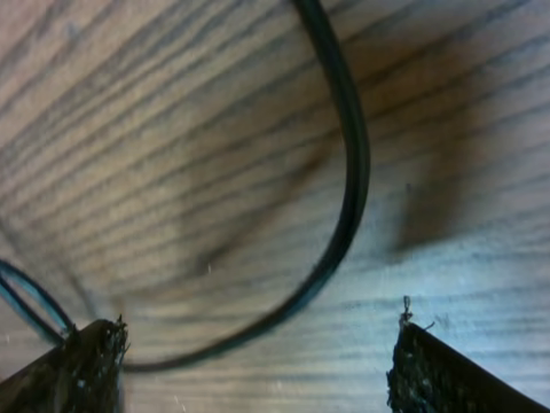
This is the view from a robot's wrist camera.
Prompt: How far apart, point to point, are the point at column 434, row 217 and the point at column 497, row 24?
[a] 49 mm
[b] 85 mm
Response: [a] 49 mm

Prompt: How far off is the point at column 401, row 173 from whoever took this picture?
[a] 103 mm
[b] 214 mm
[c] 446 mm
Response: [a] 103 mm

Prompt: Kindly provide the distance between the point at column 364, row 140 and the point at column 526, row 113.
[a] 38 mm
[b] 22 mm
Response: [a] 38 mm

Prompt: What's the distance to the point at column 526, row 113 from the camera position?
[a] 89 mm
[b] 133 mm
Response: [a] 89 mm

